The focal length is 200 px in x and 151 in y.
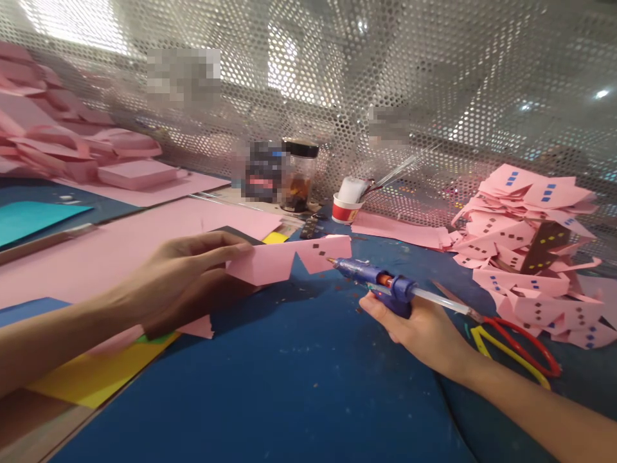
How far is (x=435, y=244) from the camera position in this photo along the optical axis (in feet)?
1.331

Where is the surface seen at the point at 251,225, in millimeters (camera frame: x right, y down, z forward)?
(-103, -16, 426)

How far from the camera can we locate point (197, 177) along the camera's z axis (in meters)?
0.609

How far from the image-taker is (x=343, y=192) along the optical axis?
15.94 inches

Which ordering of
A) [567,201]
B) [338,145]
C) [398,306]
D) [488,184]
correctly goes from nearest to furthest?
[398,306] → [567,201] → [488,184] → [338,145]

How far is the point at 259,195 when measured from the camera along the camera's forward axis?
539 mm

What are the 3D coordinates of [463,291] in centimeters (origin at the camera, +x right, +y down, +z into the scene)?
(26.9, 14.0, 29.6)

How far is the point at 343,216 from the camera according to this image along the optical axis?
45.3 centimetres

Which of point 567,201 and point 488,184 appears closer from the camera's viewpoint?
point 567,201

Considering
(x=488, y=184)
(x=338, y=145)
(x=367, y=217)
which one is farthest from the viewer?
(x=367, y=217)

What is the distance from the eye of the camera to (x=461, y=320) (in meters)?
0.247

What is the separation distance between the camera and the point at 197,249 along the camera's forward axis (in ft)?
0.835

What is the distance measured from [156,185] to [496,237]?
723mm

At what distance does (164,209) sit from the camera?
466 millimetres

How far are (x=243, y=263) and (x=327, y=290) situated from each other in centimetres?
12.2

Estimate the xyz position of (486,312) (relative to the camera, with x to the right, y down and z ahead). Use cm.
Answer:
(28.4, 17.5, 26.5)

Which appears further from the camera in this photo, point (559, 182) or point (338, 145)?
point (338, 145)

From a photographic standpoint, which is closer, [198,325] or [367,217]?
[198,325]

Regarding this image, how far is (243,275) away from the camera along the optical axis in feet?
0.845

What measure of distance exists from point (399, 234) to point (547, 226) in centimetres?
25.8

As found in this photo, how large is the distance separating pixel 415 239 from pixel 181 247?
1.342ft

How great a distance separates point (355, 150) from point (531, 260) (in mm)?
432

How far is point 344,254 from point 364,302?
0.088 m
